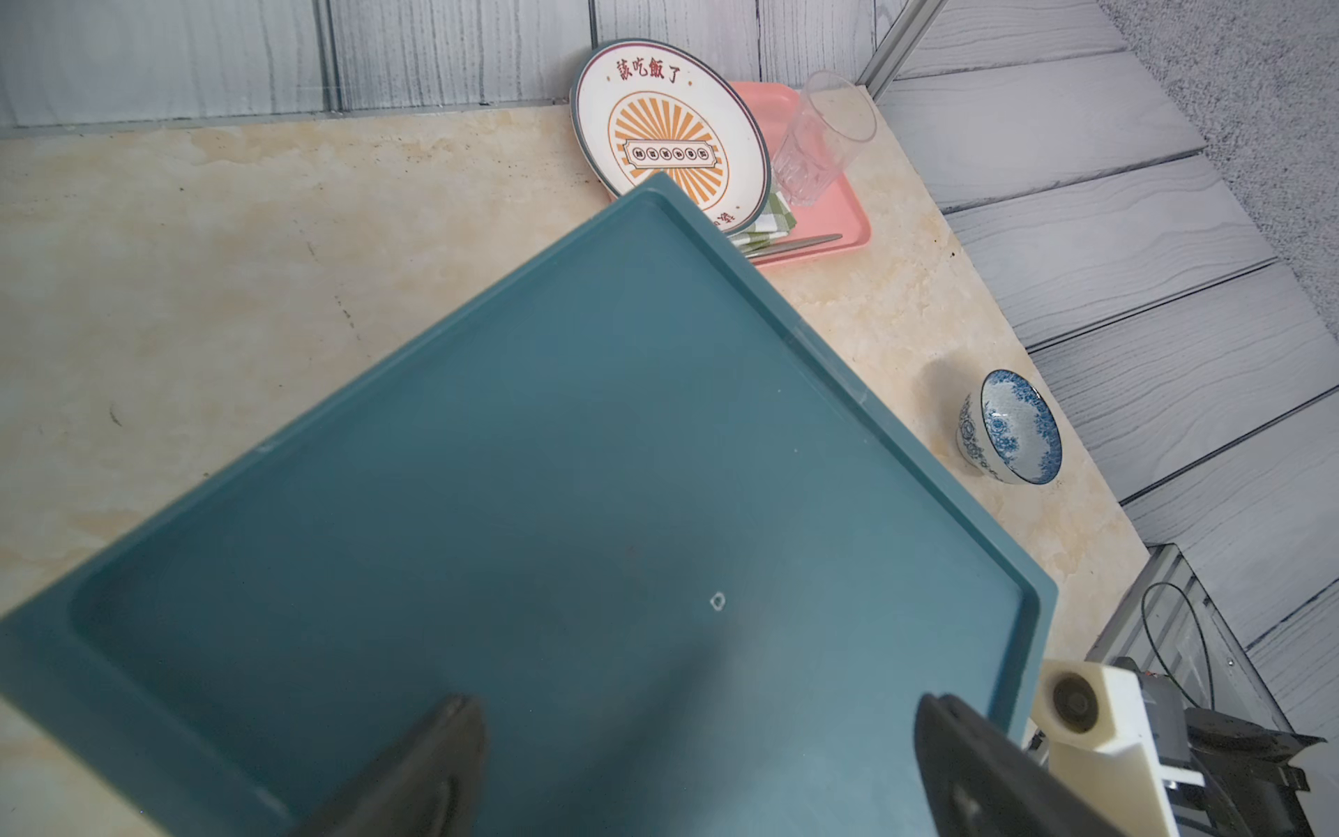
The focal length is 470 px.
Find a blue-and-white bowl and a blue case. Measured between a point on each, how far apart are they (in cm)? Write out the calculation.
Blue-and-white bowl: at (1006, 423), depth ≈ 51.5 cm
Blue case: at (611, 518), depth ≈ 12.3 cm
Offset in the image plane ≈ 37.6 cm
Depth offset = 51.5 - 12.3 = 39.2 cm
Distance = √(offset in the image plane² + depth offset²) = √(37.6² + 39.2²) = 54.3 cm
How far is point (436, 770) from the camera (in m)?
0.08
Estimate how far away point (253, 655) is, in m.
0.09
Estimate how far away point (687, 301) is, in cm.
15.1
